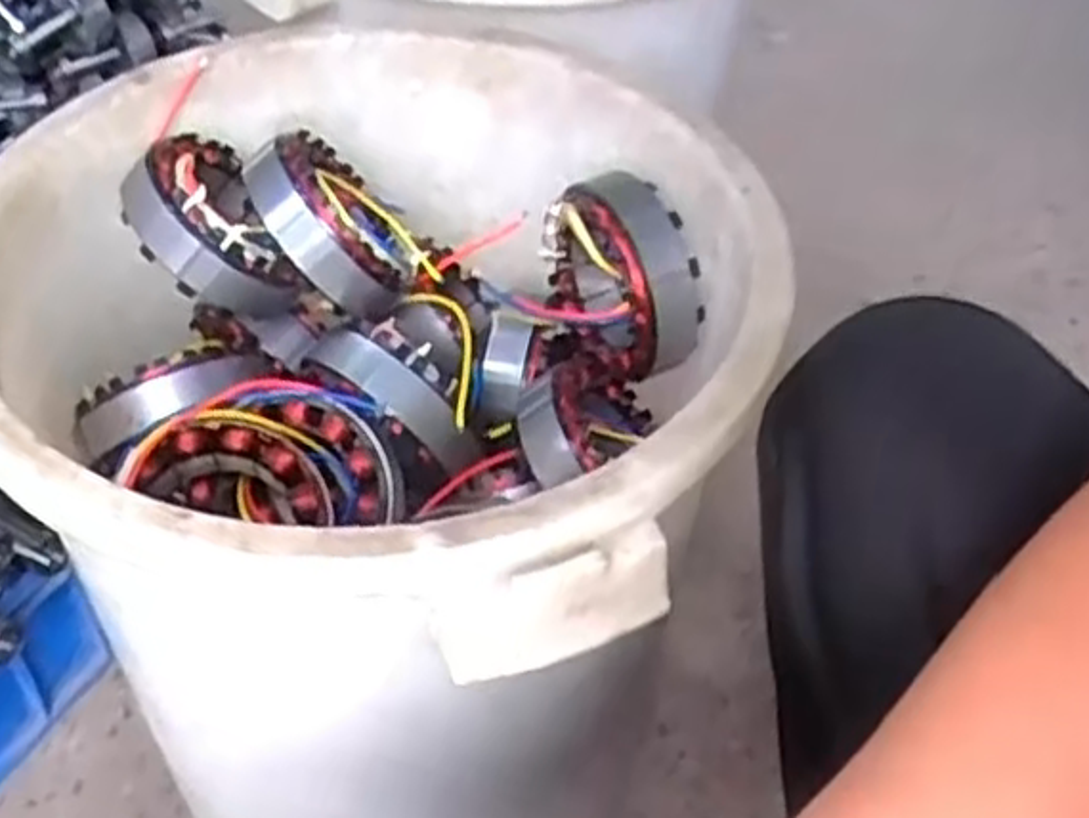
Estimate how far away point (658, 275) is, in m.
0.680
